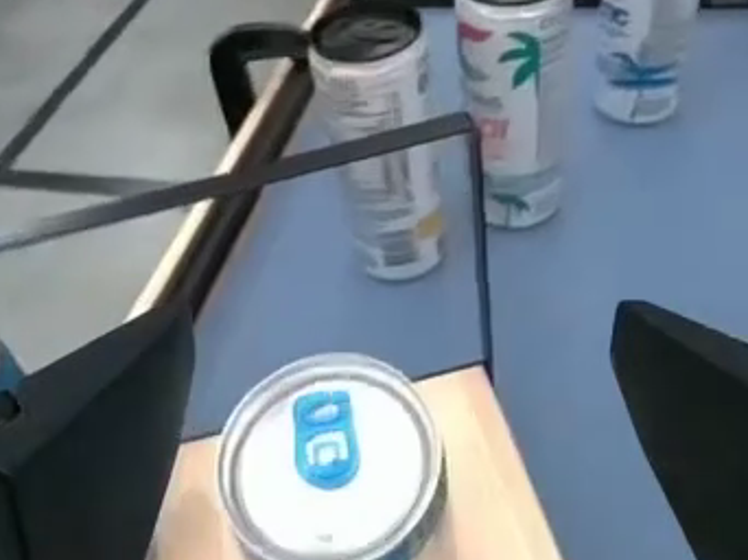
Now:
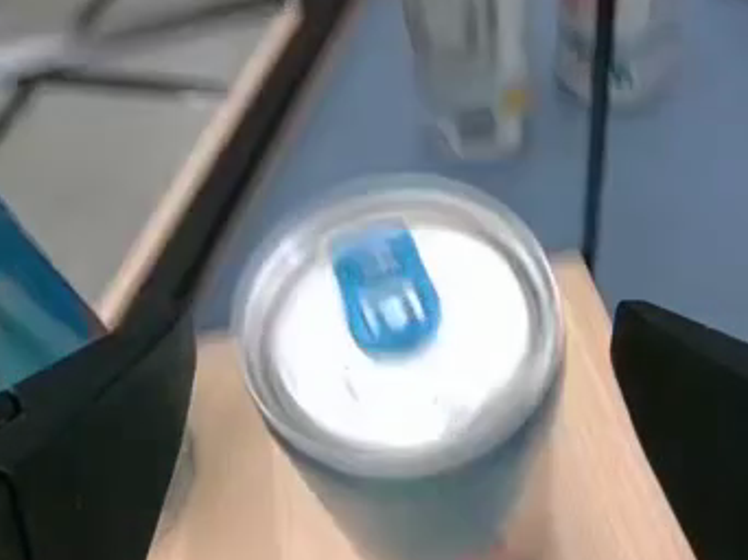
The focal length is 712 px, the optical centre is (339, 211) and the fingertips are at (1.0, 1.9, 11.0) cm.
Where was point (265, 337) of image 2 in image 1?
[228, 471]
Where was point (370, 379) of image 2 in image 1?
[307, 502]
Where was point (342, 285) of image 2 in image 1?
[291, 432]
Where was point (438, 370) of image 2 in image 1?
[355, 496]
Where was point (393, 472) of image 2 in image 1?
out of view
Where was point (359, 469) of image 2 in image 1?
out of view
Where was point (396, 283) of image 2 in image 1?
[331, 431]
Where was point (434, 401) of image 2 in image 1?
[348, 519]
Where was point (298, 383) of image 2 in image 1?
[254, 506]
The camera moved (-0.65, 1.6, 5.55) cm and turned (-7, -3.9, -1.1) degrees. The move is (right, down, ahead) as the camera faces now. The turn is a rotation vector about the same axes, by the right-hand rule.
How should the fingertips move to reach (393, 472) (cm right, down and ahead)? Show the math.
Same point in image 1: out of view, so can't triangulate
Depth: about 10.3 cm
Right of the camera = (x - centre x) * depth / focal length = (393 - 339) * 10.3 / 712 = 0.8 cm
Down from the camera = (y - centre y) * depth / focal length = (472 - 211) * 10.3 / 712 = 3.8 cm
From the fingertips = (right, down, depth) - fingertips = (0.8, 3.8, 10.3) - (1.0, 1.9, 11.0) = (-0.2, 1.9, -0.7) cm
Between the fingers? maybe
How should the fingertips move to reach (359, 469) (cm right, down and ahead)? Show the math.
Same point in image 1: out of view, so can't triangulate
Depth: about 10.3 cm
Right of the camera = (x - centre x) * depth / focal length = (359 - 339) * 10.3 / 712 = 0.3 cm
Down from the camera = (y - centre y) * depth / focal length = (469 - 211) * 10.3 / 712 = 3.7 cm
From the fingertips = (right, down, depth) - fingertips = (0.3, 3.7, 10.3) - (1.0, 1.9, 11.0) = (-0.7, 1.8, -0.7) cm
Between the fingers? maybe
